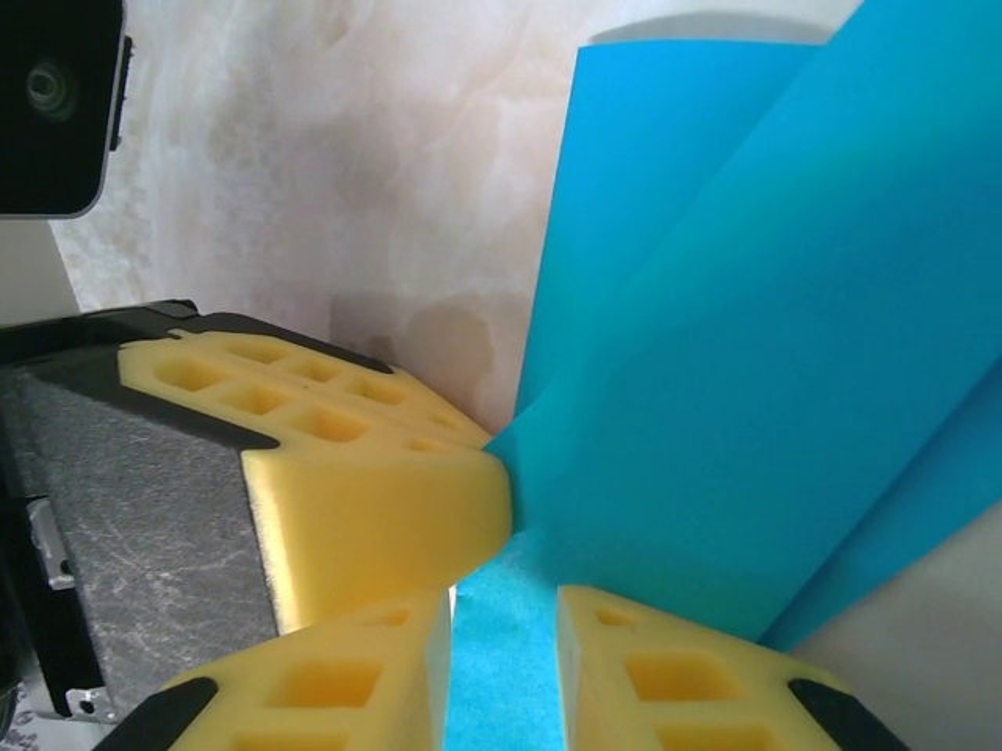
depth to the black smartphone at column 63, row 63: 8.4 cm
